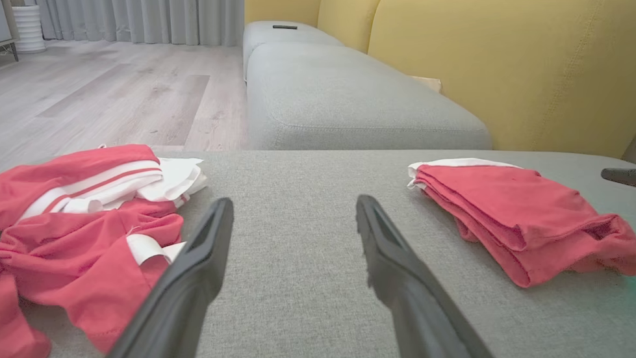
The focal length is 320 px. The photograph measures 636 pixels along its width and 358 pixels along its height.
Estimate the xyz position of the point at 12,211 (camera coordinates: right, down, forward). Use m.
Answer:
(-0.218, 0.023, 0.203)

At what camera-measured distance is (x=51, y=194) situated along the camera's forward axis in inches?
9.13

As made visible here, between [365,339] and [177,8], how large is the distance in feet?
12.697

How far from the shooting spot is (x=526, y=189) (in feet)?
1.071

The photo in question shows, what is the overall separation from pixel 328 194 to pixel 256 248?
0.114 m

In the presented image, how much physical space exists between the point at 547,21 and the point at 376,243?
2.840 ft

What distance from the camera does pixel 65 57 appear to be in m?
2.434

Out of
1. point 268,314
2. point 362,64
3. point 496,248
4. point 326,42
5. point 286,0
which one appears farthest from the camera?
point 286,0

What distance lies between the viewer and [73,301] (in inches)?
7.00

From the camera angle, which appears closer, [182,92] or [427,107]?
[427,107]

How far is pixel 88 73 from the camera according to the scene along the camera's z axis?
82.46 inches

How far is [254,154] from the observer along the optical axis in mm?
445

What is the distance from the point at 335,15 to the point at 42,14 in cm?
307.6

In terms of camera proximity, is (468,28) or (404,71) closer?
(468,28)

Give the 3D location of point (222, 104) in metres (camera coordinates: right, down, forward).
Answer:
(-0.541, -0.425, 1.760)

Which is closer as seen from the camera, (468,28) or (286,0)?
(468,28)

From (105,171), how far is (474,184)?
0.353 meters

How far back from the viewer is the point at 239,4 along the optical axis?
3.355m

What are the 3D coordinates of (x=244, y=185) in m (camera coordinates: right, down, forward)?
(-0.084, 0.007, 0.357)

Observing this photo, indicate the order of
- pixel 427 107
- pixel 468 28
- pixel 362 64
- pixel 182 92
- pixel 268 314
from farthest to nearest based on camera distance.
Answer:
pixel 182 92
pixel 362 64
pixel 468 28
pixel 427 107
pixel 268 314

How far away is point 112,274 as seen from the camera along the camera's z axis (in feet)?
0.625

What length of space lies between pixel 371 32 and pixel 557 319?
164.1 centimetres

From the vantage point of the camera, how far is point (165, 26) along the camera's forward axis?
3.258m
